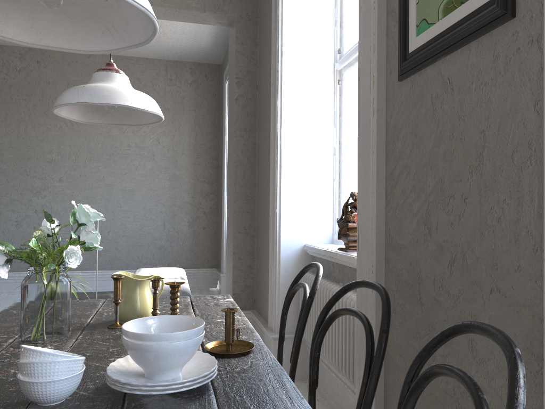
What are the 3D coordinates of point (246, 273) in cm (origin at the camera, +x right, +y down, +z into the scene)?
(-39, 59, 398)

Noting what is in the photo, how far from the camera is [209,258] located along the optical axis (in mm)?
6904

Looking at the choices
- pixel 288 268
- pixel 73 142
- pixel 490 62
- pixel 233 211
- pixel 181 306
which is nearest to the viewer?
pixel 490 62

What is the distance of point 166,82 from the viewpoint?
6.78 meters

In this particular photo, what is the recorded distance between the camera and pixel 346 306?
2285mm

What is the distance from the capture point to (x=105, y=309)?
1.83 metres

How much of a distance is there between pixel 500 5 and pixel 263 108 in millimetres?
2854

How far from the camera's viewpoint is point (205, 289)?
22.2 feet

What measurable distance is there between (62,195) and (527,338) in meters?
6.55

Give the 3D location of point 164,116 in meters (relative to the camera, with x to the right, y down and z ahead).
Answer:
(-1.84, -1.27, 6.77)

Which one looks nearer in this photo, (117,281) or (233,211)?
(117,281)

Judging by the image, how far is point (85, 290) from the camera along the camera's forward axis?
6.45m

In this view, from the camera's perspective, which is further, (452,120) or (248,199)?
(248,199)

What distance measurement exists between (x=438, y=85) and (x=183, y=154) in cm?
588

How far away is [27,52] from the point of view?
633 cm

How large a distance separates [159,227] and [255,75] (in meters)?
3.45

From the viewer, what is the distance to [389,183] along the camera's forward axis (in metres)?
1.59

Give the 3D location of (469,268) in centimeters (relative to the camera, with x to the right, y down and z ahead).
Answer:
(44, 16, 116)

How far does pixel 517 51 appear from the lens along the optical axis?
3.32 feet

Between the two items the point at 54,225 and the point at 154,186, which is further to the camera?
the point at 154,186

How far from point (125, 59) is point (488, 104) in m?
6.48

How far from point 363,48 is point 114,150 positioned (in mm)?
5572

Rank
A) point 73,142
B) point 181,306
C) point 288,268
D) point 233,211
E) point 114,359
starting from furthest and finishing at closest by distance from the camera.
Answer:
point 73,142 → point 233,211 → point 288,268 → point 181,306 → point 114,359
